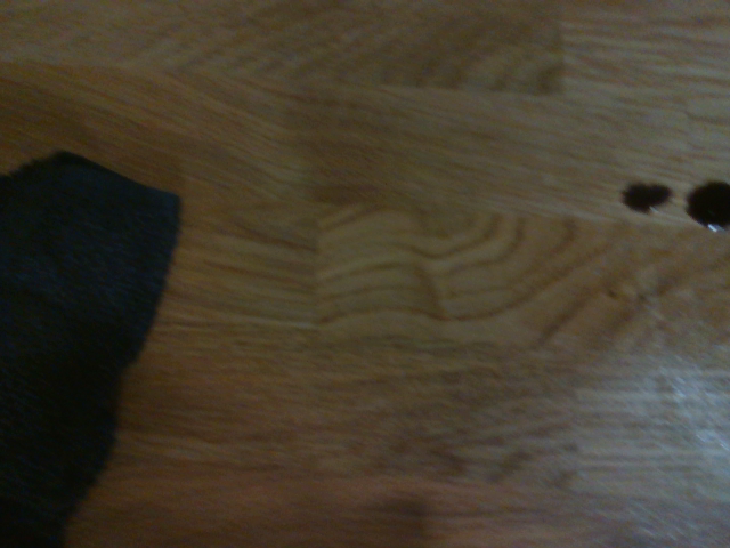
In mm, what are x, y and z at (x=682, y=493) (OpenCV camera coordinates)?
(117, 84, 258)

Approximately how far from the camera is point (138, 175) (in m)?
0.278

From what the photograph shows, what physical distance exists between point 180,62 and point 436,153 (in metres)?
0.111

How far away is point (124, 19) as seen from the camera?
11.38 inches

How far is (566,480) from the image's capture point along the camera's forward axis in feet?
0.853

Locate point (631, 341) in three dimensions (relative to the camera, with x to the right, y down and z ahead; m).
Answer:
(0.102, 0.029, 0.268)

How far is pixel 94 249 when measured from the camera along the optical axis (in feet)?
0.847

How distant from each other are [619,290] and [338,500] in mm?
134

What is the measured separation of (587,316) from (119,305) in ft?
0.585

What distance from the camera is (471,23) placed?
0.286m

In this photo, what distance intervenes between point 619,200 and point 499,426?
100 mm

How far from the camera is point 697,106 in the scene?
279mm

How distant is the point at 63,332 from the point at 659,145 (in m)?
0.238

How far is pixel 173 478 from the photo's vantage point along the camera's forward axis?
26.0 centimetres

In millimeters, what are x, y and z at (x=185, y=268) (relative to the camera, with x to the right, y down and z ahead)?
(-71, 1, 272)

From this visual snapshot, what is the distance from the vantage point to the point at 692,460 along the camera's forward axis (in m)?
0.261

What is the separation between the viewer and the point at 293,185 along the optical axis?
27.5cm

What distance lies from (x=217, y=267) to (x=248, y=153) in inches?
1.87
